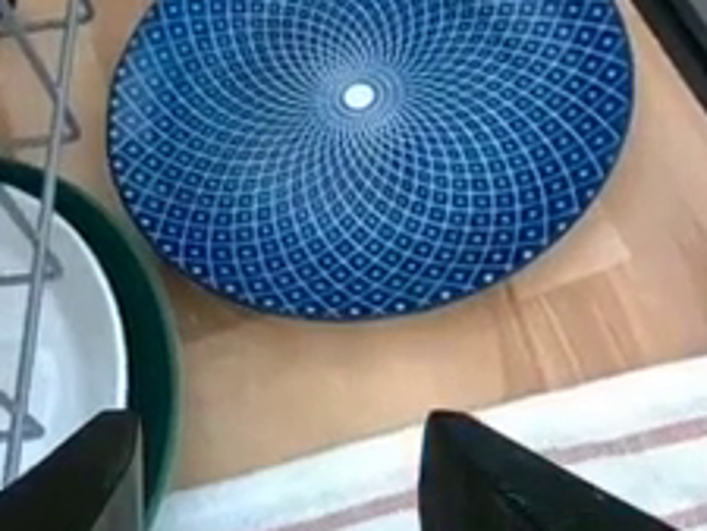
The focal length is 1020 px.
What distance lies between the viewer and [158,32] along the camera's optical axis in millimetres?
457

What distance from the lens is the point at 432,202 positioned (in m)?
0.416

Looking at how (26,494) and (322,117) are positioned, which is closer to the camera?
(26,494)

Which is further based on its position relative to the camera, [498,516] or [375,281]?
[375,281]

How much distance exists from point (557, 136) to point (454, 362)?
0.322 ft

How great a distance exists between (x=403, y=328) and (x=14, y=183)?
0.580 ft

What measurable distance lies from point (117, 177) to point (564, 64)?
0.188 meters

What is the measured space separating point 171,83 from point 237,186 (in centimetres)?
6.2

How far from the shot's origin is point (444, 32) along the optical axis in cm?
45.4

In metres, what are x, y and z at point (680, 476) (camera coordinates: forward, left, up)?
(0.370, -0.108, -0.072)

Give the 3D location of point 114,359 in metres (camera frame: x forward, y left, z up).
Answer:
(0.370, 0.089, -0.035)

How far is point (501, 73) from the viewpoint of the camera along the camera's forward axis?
0.440 metres

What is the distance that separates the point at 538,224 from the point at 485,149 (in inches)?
1.69

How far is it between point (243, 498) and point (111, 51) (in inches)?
9.24

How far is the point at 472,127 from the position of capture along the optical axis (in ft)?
1.409

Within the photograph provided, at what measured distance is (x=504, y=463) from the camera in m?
0.094

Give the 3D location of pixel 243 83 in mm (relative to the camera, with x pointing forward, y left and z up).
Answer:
(451, 50, 80)

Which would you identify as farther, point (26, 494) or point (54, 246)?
point (54, 246)

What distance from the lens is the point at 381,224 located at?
414 millimetres

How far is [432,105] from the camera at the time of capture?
17.22 inches

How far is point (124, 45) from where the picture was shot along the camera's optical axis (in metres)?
0.491
